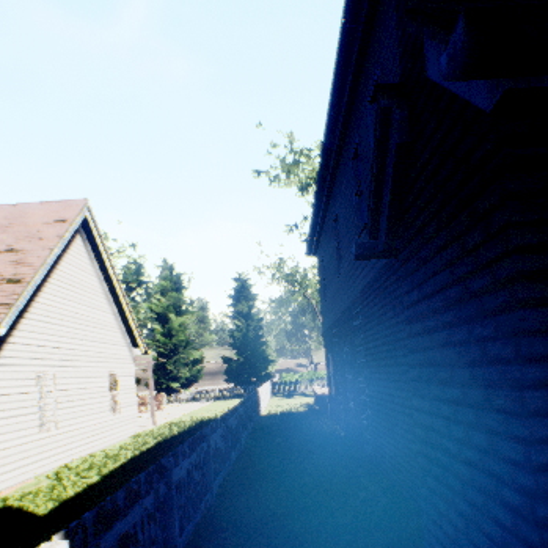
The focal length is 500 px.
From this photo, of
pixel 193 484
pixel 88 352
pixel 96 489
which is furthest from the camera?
pixel 88 352

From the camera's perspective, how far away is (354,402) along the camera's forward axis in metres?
12.1

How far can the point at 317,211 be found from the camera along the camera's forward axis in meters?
15.5

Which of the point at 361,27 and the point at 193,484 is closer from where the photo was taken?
the point at 193,484

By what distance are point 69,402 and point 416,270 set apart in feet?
42.7

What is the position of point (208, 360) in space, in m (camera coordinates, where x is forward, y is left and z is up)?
(68.04, 8.87, -12.05)

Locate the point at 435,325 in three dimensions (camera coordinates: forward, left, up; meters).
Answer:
(3.26, -1.07, -0.35)

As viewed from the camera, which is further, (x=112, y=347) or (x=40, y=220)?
(x=112, y=347)

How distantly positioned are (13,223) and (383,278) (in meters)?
11.8

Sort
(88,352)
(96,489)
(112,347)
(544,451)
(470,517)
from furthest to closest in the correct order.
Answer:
(112,347)
(88,352)
(96,489)
(470,517)
(544,451)

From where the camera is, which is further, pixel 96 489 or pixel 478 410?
pixel 96 489

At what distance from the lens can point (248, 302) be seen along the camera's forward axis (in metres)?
50.4

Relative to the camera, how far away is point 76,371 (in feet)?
48.8

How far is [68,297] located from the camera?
15.1 m

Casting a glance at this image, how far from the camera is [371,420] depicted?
31.5 ft

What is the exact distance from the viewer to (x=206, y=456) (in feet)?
25.1

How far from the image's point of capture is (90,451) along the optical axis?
49.1 feet

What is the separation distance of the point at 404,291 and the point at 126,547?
3030 millimetres

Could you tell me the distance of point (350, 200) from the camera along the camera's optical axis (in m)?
10.8

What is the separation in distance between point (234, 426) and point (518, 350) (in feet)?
35.9

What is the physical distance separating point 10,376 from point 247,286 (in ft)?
125

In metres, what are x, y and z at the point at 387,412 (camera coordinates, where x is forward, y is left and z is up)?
(8.00, -1.89, -2.31)

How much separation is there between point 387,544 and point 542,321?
389 centimetres
